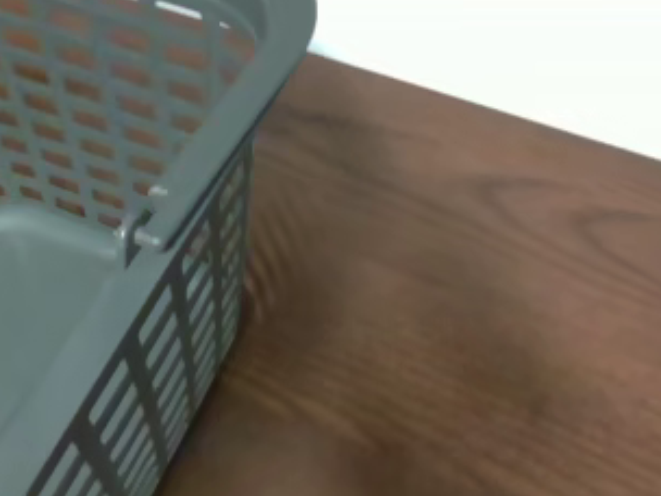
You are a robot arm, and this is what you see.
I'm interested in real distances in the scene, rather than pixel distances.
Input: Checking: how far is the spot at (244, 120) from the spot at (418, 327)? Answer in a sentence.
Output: Measured in 3D, the distance from the spot at (244, 120) to the spot at (418, 327) is 31.0 cm.
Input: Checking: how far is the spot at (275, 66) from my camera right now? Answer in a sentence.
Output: The spot at (275, 66) appears at a camera distance of 27.2 cm.
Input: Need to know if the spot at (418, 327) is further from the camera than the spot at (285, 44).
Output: Yes.
